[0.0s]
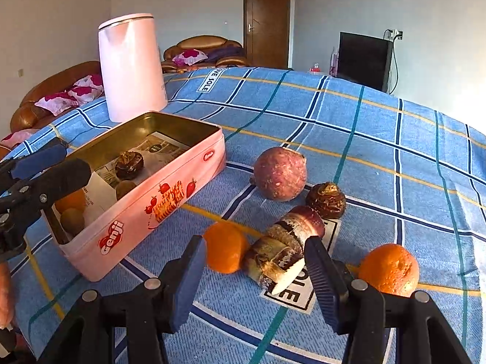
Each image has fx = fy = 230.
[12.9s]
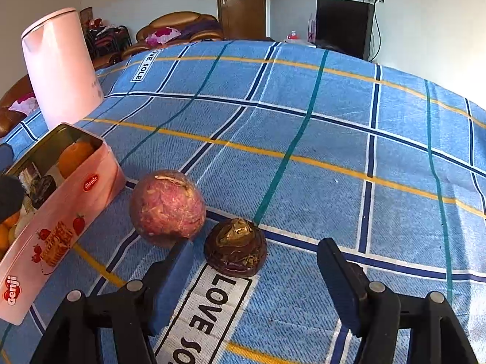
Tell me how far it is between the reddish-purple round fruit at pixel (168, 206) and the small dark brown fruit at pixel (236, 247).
0.044 meters

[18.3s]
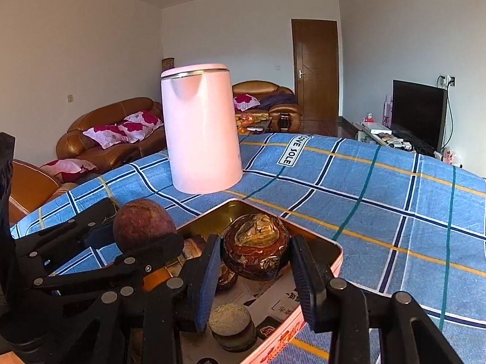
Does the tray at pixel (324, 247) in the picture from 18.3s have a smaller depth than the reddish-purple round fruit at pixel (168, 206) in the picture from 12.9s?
nope

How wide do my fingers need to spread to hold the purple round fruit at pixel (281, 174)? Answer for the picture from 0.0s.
0.050 meters

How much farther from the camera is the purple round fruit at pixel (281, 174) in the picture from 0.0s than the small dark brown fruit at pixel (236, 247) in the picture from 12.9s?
0.066 meters

